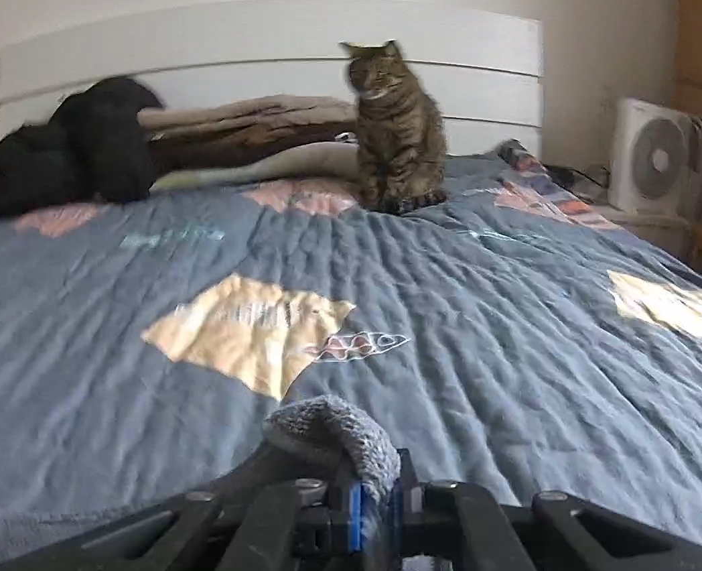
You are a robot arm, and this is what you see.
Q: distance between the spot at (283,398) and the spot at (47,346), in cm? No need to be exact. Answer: 28 cm
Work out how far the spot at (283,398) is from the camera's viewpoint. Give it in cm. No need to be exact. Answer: 40 cm
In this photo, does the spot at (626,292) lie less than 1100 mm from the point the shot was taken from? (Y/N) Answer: Y
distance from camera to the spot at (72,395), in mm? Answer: 388 mm
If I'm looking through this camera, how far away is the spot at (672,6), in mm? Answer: 1279 mm
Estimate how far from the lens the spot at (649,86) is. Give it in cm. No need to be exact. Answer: 137 cm
